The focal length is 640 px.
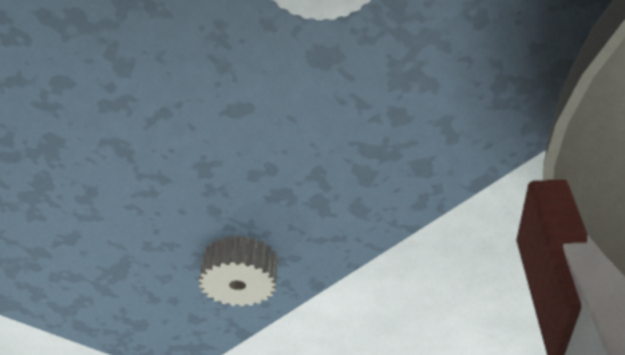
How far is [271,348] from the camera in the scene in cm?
36.2

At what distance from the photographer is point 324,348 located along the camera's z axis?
0.361 meters

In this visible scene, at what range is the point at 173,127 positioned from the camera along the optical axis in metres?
0.242

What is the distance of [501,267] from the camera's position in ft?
0.993

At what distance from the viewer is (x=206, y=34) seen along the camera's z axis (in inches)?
8.31

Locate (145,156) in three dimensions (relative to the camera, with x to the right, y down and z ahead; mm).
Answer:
(-65, -9, 254)

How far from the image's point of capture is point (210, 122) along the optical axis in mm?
240

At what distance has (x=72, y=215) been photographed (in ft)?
0.922

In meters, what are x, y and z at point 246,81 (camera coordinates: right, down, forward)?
(-0.023, -0.034, 0.225)

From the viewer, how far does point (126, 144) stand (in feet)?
0.818
